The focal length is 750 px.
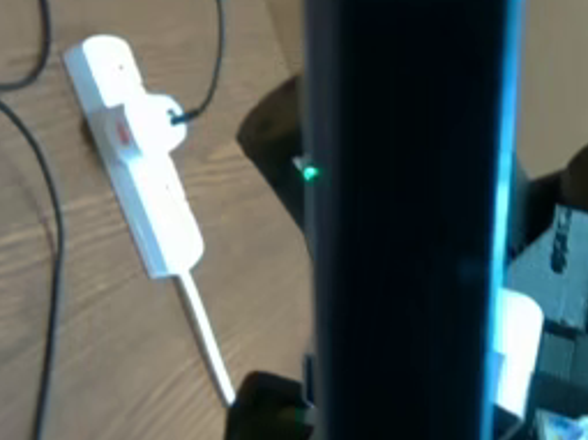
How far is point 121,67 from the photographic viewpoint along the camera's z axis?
2.139 ft

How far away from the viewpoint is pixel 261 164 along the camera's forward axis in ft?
0.76

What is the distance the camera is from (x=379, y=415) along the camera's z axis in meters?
0.06

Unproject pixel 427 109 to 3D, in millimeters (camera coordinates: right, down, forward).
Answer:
(9, -7, 48)

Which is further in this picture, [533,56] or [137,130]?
[533,56]

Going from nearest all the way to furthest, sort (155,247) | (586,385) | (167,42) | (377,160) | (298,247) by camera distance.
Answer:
(377,160) → (586,385) → (155,247) → (167,42) → (298,247)

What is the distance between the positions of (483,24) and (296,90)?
19.0 cm

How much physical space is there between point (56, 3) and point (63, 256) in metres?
0.21

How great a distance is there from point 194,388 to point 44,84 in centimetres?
28.4

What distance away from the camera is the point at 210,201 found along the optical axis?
2.529ft

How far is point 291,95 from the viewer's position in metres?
0.23

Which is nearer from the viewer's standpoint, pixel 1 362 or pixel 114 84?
pixel 1 362

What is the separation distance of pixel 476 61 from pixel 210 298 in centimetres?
69.9

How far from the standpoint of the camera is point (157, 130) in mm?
630

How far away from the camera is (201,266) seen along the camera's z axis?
0.73 meters

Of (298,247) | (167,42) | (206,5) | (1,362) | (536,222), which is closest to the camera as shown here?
(536,222)

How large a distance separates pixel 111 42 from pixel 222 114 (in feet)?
0.64

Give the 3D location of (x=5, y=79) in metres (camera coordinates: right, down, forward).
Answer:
(-0.206, -0.103, 0.577)

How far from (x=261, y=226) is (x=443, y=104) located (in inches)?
31.41

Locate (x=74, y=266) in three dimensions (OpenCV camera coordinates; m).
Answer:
(-0.161, 0.034, 0.596)

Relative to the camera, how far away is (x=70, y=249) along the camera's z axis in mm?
595

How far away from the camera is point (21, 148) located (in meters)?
0.57

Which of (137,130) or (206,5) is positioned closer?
(137,130)
